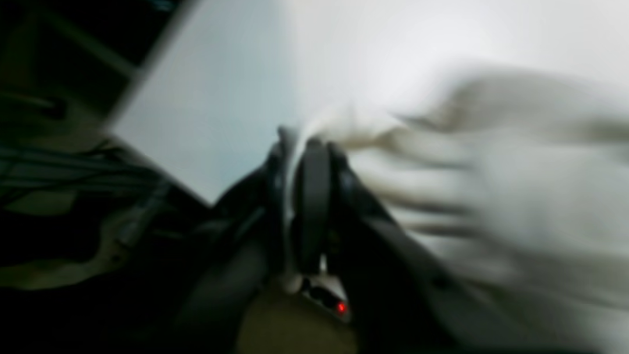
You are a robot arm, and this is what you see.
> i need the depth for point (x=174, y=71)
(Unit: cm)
22.4 cm
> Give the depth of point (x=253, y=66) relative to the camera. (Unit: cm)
22.5 cm
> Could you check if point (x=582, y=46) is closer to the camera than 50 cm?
Yep
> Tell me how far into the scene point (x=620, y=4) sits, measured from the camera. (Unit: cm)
23.0 cm
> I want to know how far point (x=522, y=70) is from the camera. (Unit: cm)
22.6 cm
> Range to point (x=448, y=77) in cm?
22.5 cm
